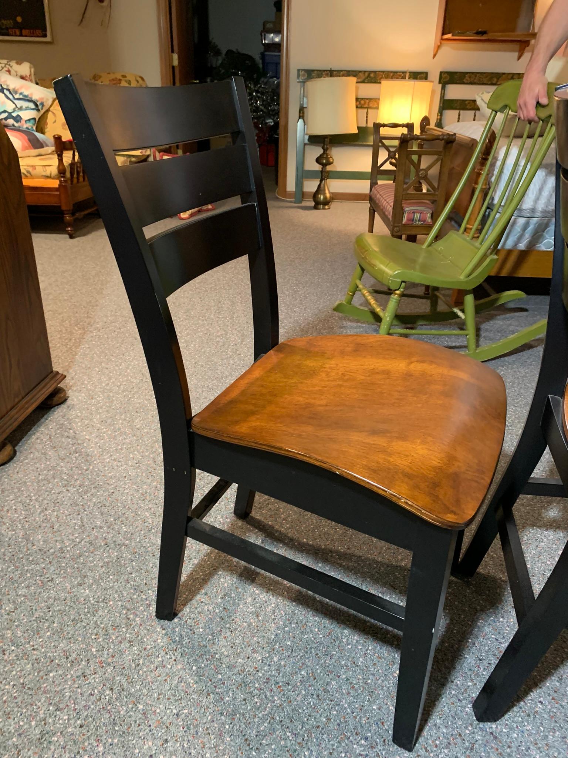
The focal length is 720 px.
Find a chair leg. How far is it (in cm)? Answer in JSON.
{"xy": [421, 629], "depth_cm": 105.2}
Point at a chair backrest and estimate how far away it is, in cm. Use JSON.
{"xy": [169, 198], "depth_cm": 109.9}
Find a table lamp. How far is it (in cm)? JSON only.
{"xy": [328, 122], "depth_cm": 408.3}
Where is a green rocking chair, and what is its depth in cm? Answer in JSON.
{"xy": [456, 246], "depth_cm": 226.3}
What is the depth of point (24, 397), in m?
1.736
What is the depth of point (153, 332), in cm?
107.3
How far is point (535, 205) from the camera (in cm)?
230.2
